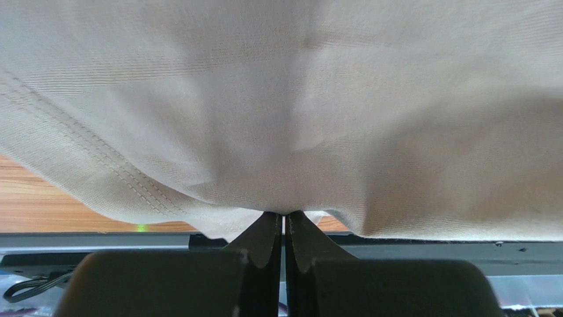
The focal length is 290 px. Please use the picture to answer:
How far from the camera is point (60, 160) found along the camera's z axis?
0.361 feet

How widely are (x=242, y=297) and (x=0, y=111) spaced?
0.360 feet

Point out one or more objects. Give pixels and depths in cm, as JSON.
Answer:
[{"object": "beige cloth", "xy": [284, 112], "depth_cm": 9.9}]

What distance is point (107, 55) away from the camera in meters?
0.079

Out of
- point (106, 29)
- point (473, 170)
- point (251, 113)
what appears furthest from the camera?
point (473, 170)

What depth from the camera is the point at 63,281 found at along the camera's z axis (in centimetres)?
24.4

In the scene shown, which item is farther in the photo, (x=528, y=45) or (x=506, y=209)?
(x=506, y=209)

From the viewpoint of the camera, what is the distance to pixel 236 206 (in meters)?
0.130

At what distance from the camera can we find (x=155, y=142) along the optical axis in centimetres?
10.5

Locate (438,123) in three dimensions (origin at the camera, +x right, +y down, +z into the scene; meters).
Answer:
(0.058, -0.015, 0.107)

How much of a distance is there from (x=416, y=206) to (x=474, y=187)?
0.025 m

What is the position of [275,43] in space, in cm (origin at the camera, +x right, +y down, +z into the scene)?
(-0.3, -3.3, 8.0)

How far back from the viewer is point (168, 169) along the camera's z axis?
0.379 ft

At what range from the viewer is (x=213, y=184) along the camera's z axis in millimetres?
121

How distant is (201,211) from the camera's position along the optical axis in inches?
5.53

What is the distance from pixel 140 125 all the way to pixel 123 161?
26mm

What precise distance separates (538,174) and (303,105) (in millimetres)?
104

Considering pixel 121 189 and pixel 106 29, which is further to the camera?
pixel 121 189
